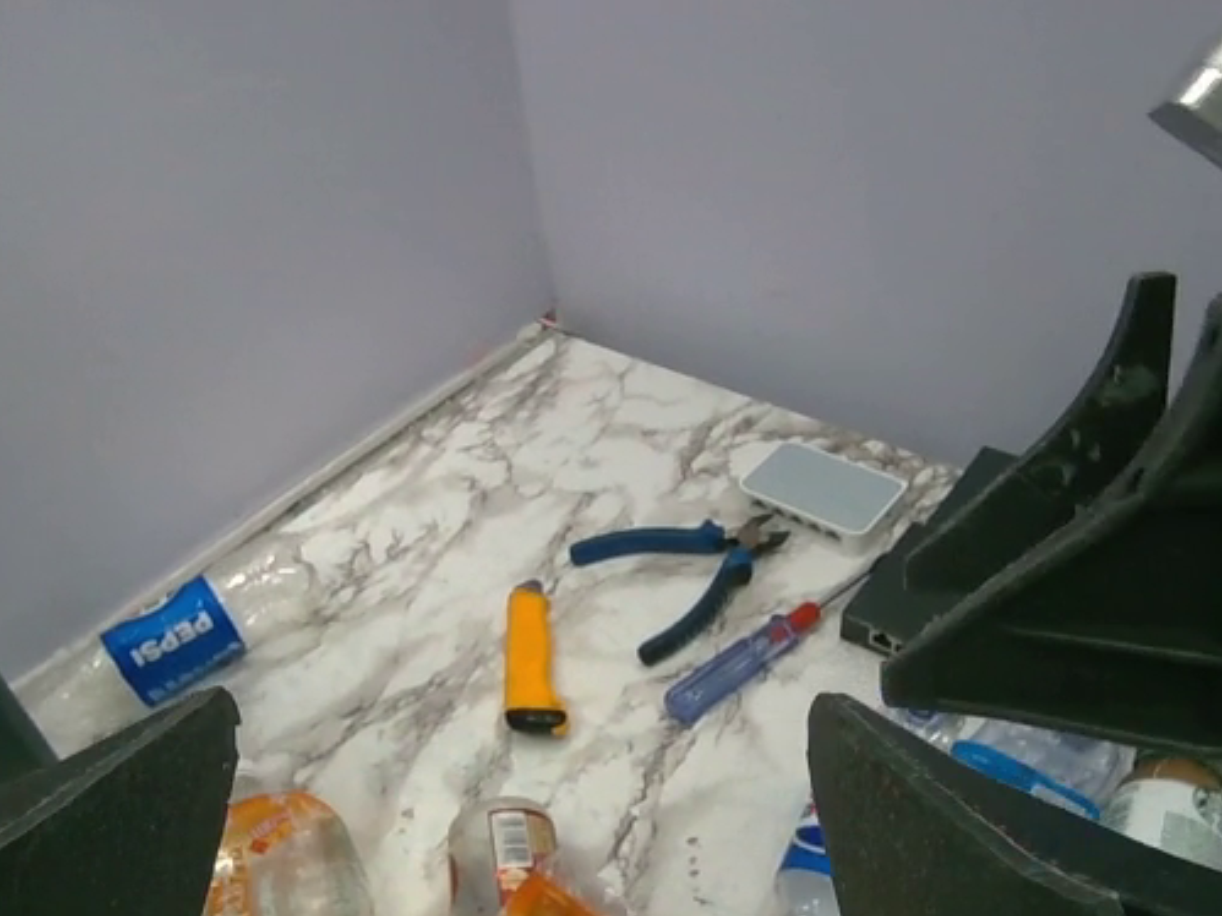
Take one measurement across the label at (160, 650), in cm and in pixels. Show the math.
Real span ~ 7.5 cm
Endpoints: (120, 674), (224, 613)
Span in the image = sqrt((224 - 120)**2 + (674 - 613)**2) = 121 px
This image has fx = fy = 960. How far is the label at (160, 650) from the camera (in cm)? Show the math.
Distance = focal length * real span / span in the image = 960 * 7.5 / 121 = 59.5 cm
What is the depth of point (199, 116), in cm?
64.0
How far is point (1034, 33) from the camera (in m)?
0.551
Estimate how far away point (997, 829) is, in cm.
9.0
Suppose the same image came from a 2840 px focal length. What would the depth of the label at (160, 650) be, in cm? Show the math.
Distance = focal length * real span / span in the image = 2840 * 7.5 / 121 = 176.0 cm
